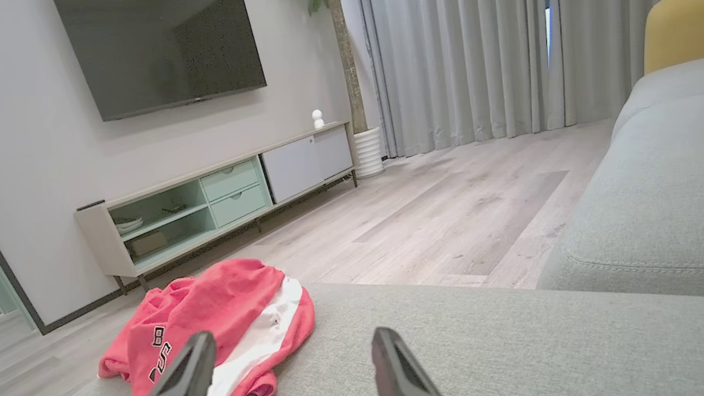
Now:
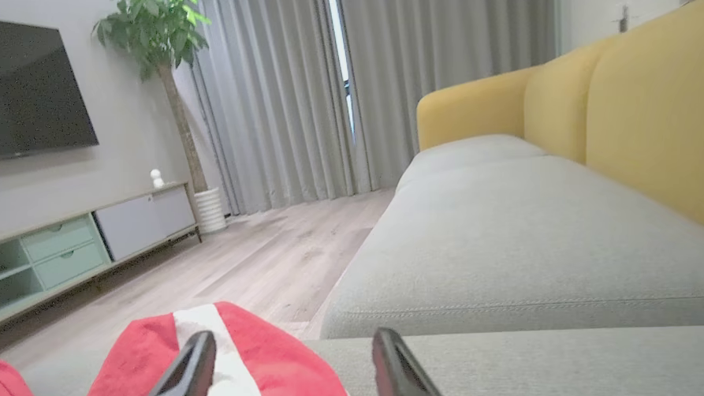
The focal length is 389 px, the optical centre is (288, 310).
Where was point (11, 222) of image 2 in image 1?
[191, 164]
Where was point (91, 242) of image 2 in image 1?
[257, 184]
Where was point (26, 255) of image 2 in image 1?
[203, 195]
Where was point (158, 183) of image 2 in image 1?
[319, 124]
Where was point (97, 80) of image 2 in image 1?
[267, 18]
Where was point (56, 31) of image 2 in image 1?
out of view
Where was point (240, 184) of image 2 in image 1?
[401, 123]
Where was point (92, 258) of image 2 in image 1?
[257, 200]
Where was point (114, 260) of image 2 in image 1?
[275, 203]
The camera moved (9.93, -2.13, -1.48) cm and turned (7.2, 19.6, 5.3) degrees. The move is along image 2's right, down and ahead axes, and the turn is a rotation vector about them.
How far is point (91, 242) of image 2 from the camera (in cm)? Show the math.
Match in image 1: (257, 184)
Lens distortion: small
Corrected for the turn = (257, 184) rotated by (-7.2, -19.6, -5.3) degrees = (107, 237)
Disparity in x = 107 − 91 = 16 px
Pixels from centre = 107 − 288 = -181 px
Depth = (focal length × move right − pixels from centre × move ahead) ÷ disparity = (389 × 9.93 − (-181) × (-1.48)) ÷ 16 = (3862.77 − 267.88) ÷ 16 = 3594.89 ÷ 16 = 224.7 cm
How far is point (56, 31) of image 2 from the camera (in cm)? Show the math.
Match in image 1: out of view, so can't triangulate
Estimated depth ≈ 232.3 cm
